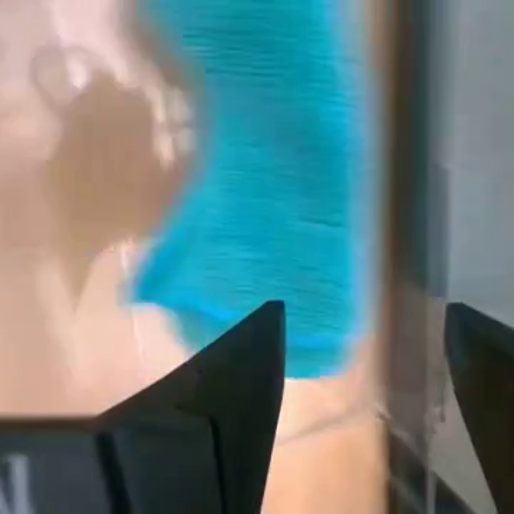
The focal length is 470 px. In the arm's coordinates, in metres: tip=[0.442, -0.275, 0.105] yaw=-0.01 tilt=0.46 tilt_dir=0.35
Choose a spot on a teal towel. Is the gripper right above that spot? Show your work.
Teal towel: pixel (242, 252)
Going straight down, the gripper lands at: (243, 259)
Error right in the image ≈ 0.000 m
Error up in the image ≈ 0.003 m
Image right, in the arm's axes = (cos(yaw), sin(yaw)) = (cos(-0.01), sin(-0.01)) = (1.000, -0.010)
Image up, in the arm's axes = (-sin(yaw), cos(yaw)) = (0.010, 1.000)
Move = error right × image right + error up × image up = 0.000 × (1.000, -0.010) + 0.003 × (0.010, 1.000) = (0.000, 0.003) m
New position = tip + move = (0.442, -0.275) + (0.000, 0.003) = (0.442, -0.272) m
Distance to move = √(0.000² + 0.003²) = 0.003 m
Lined up (within 0.02 m)? 0.003 < 0.02, so yes
